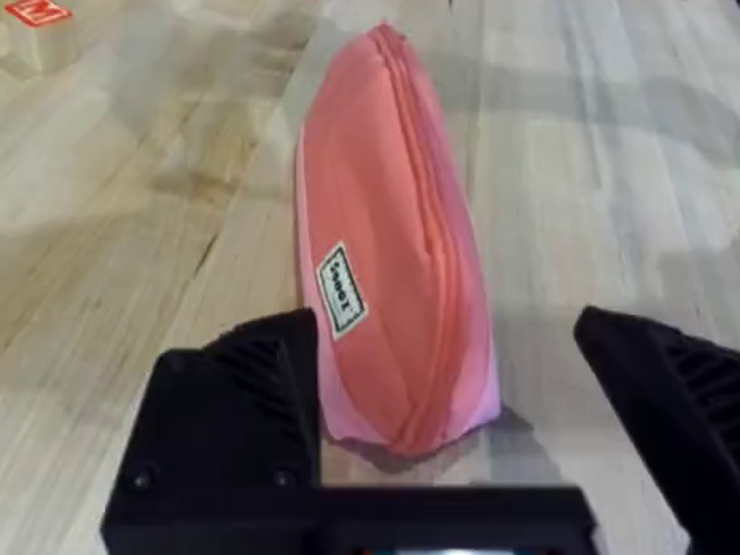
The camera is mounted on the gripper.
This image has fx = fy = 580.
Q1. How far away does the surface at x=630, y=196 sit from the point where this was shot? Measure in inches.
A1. Maybe 16.4 in.

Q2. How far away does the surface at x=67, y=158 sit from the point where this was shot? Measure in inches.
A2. Maybe 11.9 in.

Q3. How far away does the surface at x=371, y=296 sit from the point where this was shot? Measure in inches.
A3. Maybe 8.8 in.

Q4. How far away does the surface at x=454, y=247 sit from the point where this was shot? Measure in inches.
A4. Maybe 7.9 in.

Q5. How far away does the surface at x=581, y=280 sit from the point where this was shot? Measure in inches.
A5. Maybe 13.6 in.

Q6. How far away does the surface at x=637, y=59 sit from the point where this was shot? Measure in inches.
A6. Maybe 22.2 in.

